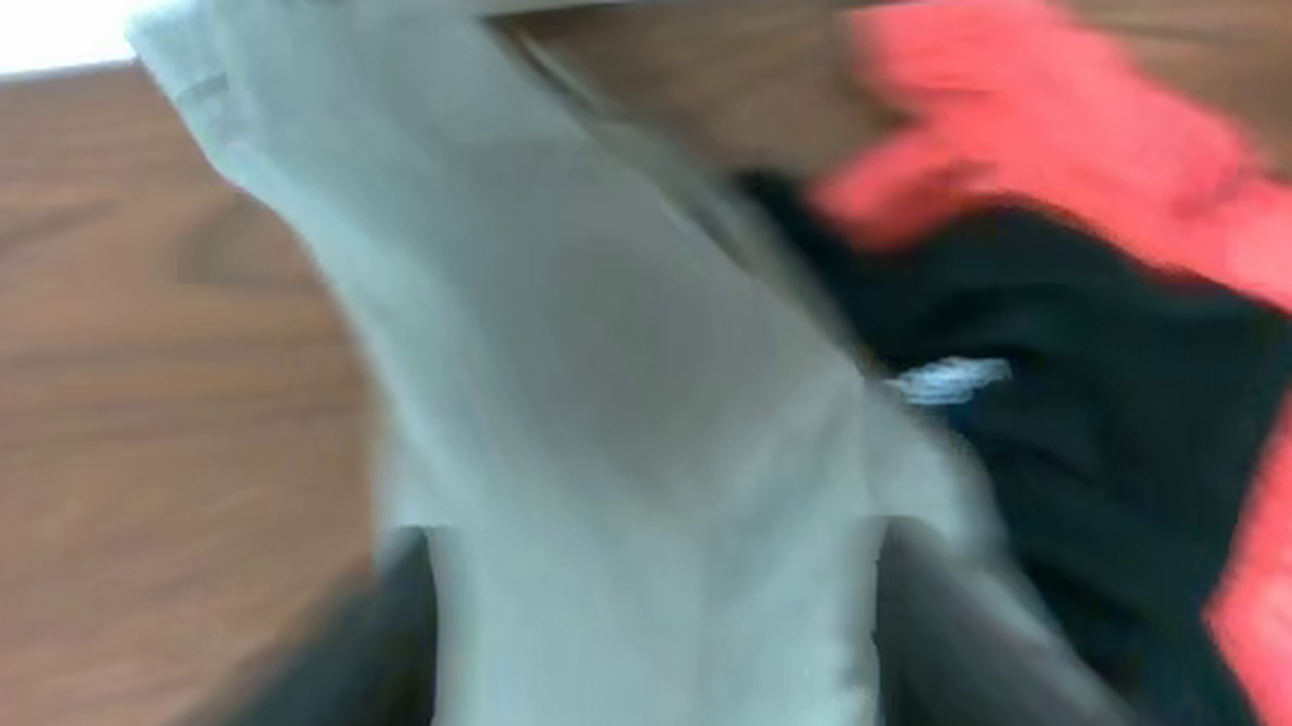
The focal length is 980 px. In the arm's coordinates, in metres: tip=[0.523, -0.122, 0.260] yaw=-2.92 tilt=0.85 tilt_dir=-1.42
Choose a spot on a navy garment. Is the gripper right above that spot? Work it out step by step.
Navy garment: at (1118, 426)
Where the gripper would land: (588, 658)
Error right in the picture ≈ 0.186 m
Error up in the picture ≈ 0.077 m
Picture right, in the arm's axes = (cos(yaw), sin(yaw)) = (cos(-2.92), sin(-2.92)) = (-0.976, -0.220)
Picture up, in the arm's axes = (-sin(yaw), cos(yaw)) = (0.220, -0.976)
Move = error right · picture right + error up · picture up = 0.186 · (-0.976, -0.220) + 0.077 · (0.220, -0.976) = (-0.165, -0.116) m
Target = tip + move = (0.523, -0.122) + (-0.165, -0.116) = (0.358, -0.238) m
Distance to move = √((-0.165)² + (-0.116)²) = 0.202 m
Lined up (within 0.02 m)? 0.202 ≥ 0.02, so no
